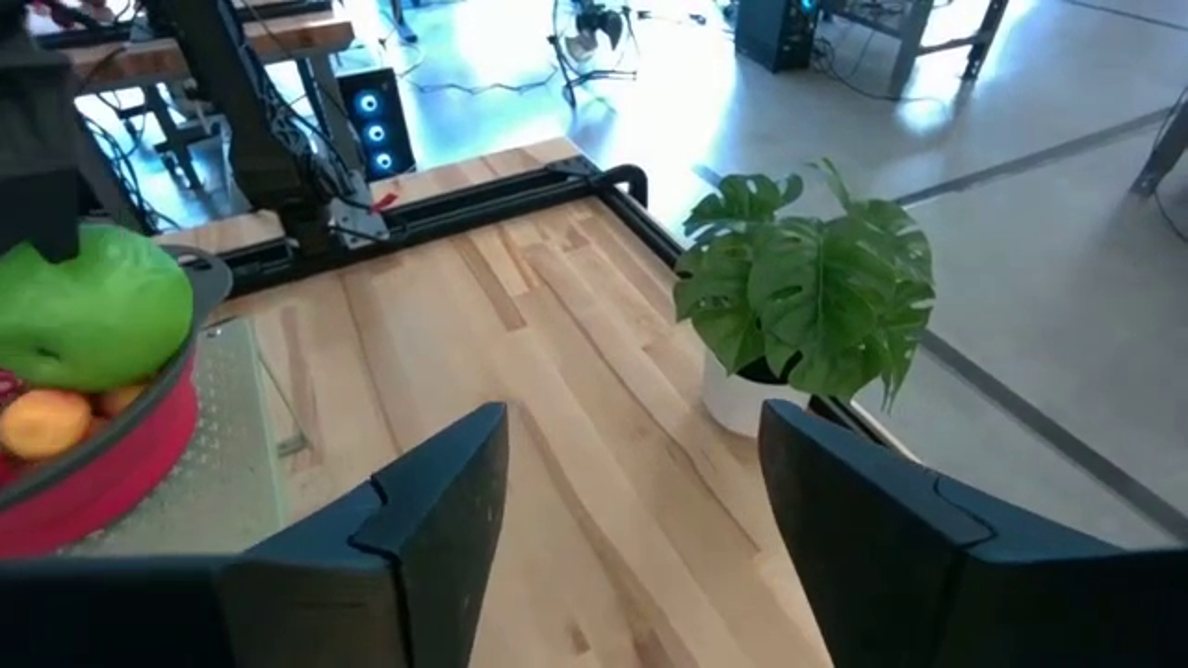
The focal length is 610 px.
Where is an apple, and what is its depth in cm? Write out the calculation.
Position in the image: (97, 308)
Edge pixels: (96, 225), (96, 390)
Size in pixels = 390 - 225 = 165 px
Real size: about 7.9 cm
Distance = focal length * real size / size in pixels = 610 * 7.9 / 165 = 29.2 cm
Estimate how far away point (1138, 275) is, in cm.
202.9
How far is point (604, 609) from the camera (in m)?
0.423
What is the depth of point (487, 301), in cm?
67.4
